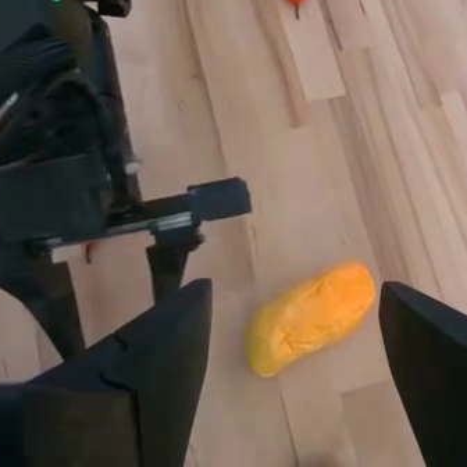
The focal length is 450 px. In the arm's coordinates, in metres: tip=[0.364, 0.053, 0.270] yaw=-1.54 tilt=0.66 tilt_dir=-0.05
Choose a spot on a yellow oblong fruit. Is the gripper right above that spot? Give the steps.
Yellow oblong fruit: at (312, 316)
Going straight down, the gripper lands at: (257, 337)
Gap right in the image ≈ 0.042 m
Gap up in the image ≈ 0.016 m
Image right, in the arm's axes = (cos(yaw), sin(yaw)) = (cos(-1.54), sin(-1.54)) = (0.031, -1.000)
Image up, in the arm's axes = (-sin(yaw), cos(yaw)) = (1.000, 0.031)
Move = gap right × image right + gap up × image up = 0.042 × (0.031, -1.000) + 0.016 × (1.000, 0.031) = (0.017, -0.042) m
Goal = tip + move = (0.364, 0.053) + (0.017, -0.042) = (0.381, 0.011) m
Length of the move = √(0.017² + (-0.042)²) = 0.045 m
Lined up (within 0.02 m)? 0.045 ≥ 0.02, so no
